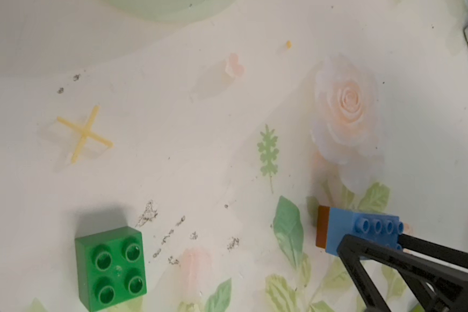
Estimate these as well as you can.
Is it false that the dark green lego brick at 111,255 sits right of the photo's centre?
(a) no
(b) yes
b
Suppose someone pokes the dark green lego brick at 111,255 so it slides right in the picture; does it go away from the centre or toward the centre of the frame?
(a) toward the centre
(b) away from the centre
a
